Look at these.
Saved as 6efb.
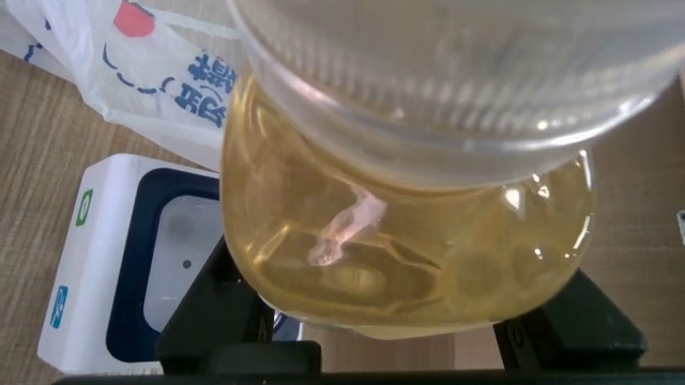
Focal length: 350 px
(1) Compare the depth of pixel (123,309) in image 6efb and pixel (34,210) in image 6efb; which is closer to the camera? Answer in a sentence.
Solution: Pretty sure it's pixel (123,309) in image 6efb.
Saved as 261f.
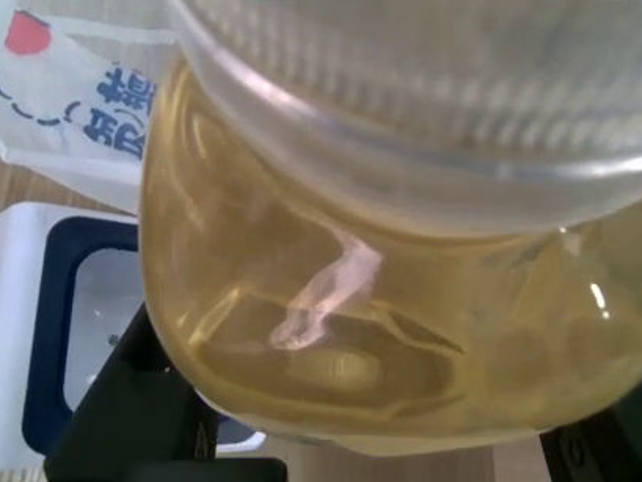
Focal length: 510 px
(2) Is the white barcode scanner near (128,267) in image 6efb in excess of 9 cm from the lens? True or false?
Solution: True
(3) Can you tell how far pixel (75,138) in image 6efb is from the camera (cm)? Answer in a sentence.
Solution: I'd estimate 19 cm.
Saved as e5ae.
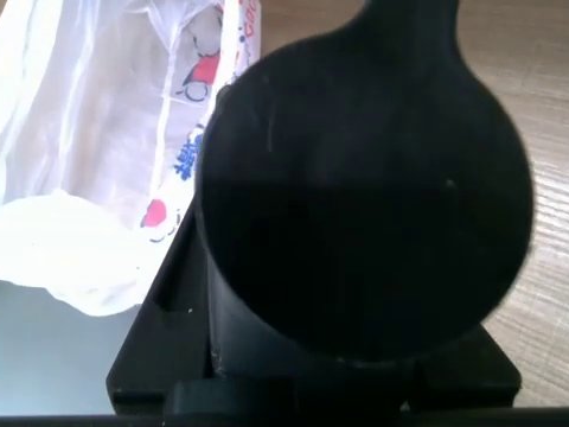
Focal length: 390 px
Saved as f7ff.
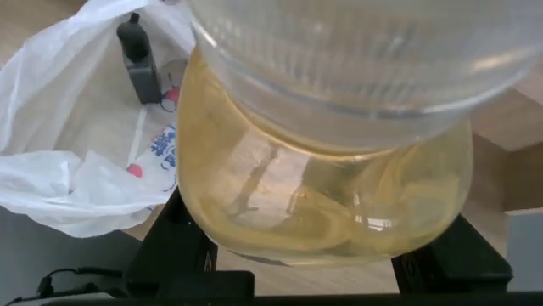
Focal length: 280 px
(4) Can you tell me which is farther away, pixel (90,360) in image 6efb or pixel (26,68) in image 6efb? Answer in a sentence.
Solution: My answer is pixel (26,68) in image 6efb.
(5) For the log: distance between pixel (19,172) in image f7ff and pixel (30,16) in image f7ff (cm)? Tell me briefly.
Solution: Somewhere around 23 cm.
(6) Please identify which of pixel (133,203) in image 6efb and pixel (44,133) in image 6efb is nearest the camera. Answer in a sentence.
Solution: The closer one is pixel (133,203) in image 6efb.
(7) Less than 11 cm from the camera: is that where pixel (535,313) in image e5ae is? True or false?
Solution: False
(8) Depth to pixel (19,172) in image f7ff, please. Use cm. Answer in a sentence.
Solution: I'd say 31 cm.
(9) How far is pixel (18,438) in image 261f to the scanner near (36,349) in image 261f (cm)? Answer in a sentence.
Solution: My estimate is 3 cm.
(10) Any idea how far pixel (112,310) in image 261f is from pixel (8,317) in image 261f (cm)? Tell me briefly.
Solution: Around 3 cm, point to point.
